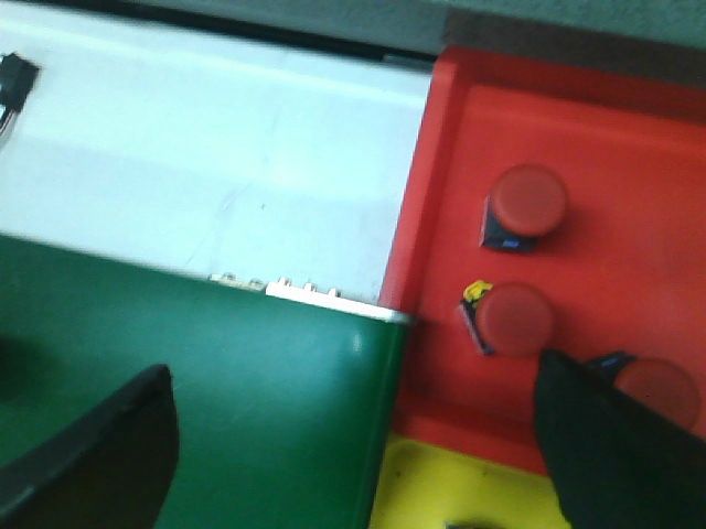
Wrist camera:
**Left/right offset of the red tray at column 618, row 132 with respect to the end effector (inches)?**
right: 6.5 inches

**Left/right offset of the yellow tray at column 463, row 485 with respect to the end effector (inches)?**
right: 2.5 inches

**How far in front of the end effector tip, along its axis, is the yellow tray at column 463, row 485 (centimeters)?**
15.9 centimeters

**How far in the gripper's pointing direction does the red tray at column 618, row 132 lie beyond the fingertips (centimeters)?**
25.7 centimeters

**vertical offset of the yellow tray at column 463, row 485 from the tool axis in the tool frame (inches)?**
down: 6.8 inches

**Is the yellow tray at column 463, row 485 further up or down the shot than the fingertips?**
down

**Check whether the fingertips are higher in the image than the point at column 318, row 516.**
yes

